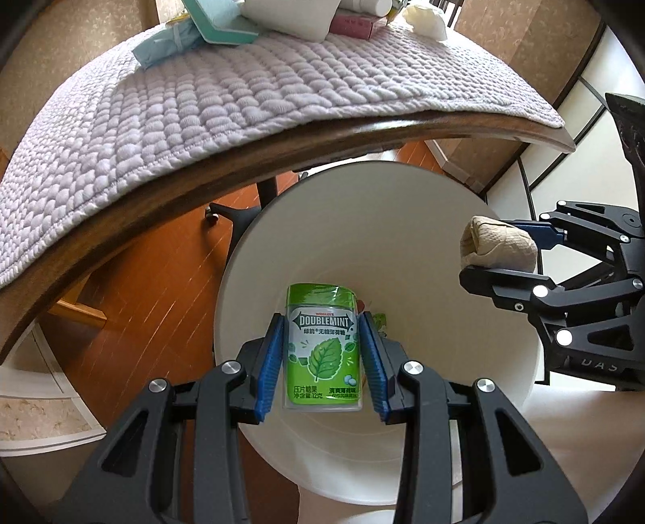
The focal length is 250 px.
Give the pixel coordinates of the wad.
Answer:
(497, 244)

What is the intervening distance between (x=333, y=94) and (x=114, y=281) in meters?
1.51

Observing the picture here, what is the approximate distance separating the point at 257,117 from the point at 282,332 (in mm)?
94

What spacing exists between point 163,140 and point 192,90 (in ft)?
0.14

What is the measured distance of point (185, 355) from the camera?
1.00 m

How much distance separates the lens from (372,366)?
86mm

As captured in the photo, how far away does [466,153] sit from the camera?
1.20m

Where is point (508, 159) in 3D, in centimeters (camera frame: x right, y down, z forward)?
(112.9, -62.1, 106.0)

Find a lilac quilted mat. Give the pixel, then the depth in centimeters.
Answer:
(202, 112), 8.9 centimeters

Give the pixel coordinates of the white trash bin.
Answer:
(403,210)

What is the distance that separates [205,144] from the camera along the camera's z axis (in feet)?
0.27

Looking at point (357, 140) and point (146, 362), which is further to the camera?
point (146, 362)

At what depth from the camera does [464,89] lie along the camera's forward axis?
127 mm

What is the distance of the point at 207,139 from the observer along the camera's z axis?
0.269 ft

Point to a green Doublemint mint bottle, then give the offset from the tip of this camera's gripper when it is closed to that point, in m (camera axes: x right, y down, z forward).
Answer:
[323, 346], offset (0.002, 0.001, -0.029)

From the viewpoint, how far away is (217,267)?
1166mm

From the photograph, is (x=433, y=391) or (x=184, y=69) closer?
(x=433, y=391)

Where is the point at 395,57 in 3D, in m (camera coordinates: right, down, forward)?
(0.057, -0.154, 0.131)

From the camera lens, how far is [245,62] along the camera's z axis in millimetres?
110

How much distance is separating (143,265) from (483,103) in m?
1.47

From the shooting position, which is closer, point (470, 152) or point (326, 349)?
point (326, 349)
